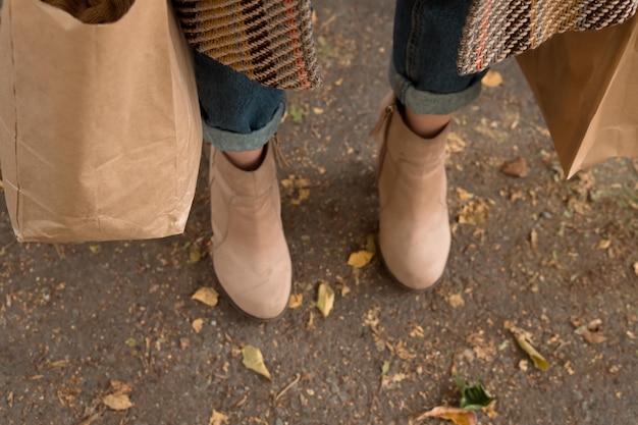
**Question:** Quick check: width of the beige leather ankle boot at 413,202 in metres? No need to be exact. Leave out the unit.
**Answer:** 0.1

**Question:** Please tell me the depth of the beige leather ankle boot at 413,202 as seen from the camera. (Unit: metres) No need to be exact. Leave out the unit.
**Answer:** 1.3

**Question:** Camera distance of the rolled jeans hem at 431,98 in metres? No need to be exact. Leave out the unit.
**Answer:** 1.1

